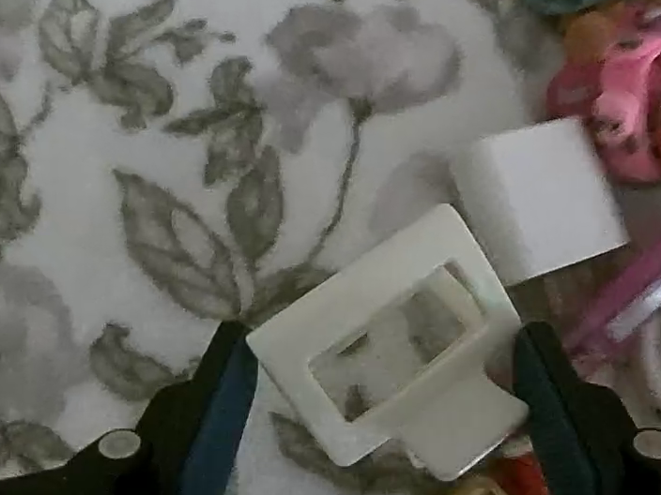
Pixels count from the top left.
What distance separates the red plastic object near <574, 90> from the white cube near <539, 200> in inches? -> 1.8 in
